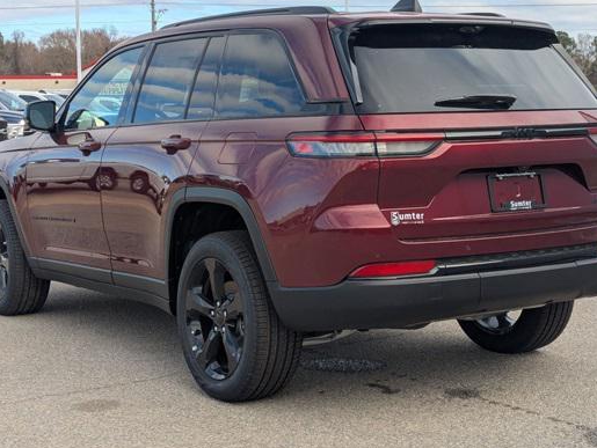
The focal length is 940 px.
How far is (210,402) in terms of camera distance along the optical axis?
15.4 feet

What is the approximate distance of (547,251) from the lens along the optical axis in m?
4.45

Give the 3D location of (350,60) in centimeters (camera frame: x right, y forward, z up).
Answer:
(23, 423, 74)

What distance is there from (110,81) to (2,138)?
9582 mm

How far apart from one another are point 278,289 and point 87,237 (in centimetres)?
206

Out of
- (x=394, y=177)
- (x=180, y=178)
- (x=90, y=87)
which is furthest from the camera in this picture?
(x=90, y=87)

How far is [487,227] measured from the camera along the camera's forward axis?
13.9ft

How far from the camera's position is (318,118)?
13.6 ft

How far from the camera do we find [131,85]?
5.66 m

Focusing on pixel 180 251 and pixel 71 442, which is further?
pixel 180 251

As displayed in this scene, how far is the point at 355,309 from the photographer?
162 inches

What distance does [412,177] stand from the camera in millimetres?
4061

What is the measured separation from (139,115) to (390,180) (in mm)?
1988

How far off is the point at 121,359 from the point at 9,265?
5.36ft

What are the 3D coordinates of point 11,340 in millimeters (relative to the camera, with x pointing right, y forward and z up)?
(-1850, 6093, -753)

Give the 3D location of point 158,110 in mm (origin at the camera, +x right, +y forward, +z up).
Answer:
(-792, 5322, 642)

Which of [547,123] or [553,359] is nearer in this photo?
[547,123]

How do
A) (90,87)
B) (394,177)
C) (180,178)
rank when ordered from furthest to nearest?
(90,87)
(180,178)
(394,177)

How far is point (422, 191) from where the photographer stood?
410 centimetres

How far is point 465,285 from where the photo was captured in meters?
4.17

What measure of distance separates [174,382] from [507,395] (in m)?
1.75

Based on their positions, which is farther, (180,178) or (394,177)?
(180,178)

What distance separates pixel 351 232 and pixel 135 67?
7.47 feet
